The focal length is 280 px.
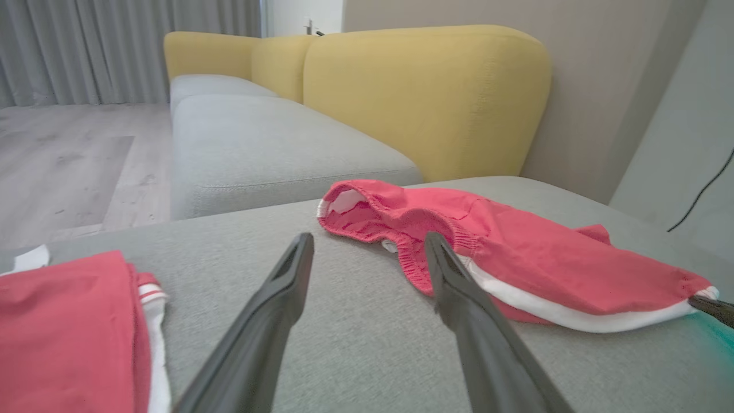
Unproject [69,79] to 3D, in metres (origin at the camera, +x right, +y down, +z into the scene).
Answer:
(-2.656, -1.247, 2.331)

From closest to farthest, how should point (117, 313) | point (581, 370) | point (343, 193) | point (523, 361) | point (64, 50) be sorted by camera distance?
point (523, 361) < point (117, 313) < point (581, 370) < point (343, 193) < point (64, 50)

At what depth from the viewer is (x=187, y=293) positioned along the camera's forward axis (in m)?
0.208

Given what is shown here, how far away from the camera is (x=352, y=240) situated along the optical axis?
29.2 centimetres

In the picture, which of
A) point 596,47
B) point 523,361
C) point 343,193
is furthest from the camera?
point 596,47

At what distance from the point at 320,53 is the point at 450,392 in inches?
55.88

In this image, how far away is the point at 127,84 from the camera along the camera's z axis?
2.577 m

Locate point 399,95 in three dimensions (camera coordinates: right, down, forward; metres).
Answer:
(0.099, -0.377, 0.850)

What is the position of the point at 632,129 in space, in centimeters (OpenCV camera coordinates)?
(70.0, -23.8, 71.2)

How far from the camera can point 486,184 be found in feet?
1.757

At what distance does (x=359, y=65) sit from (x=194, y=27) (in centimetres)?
270.0

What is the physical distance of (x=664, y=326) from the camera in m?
0.243

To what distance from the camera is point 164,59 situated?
2.651m

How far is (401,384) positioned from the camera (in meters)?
0.166

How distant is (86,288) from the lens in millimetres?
180

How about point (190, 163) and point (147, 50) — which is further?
point (147, 50)

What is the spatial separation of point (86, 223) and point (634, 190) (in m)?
1.754

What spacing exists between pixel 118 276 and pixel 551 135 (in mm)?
972

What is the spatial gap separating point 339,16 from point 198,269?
1.870 meters

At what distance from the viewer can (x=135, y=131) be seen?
6.072ft

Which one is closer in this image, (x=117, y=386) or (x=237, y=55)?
(x=117, y=386)

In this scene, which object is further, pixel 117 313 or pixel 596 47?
pixel 596 47

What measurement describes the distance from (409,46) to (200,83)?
1.448 meters
